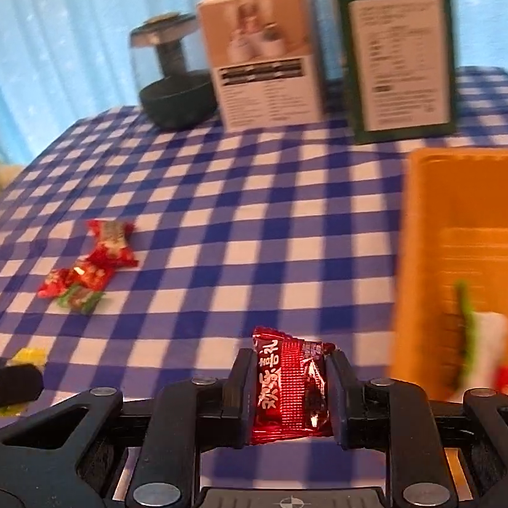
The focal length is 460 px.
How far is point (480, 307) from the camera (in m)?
0.311
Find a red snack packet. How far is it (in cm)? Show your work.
Pixel: (290, 404)
Endpoints: (291, 439), (293, 337)
Apparent size = sqrt((293 - 291)**2 + (439 - 337)**2) = 102 px
Real size ~ 3.1 cm
Depth = focal length * real size / apparent size = 460 * 3.1 / 102 = 14.0 cm
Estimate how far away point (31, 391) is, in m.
0.165
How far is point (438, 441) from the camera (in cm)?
7.1
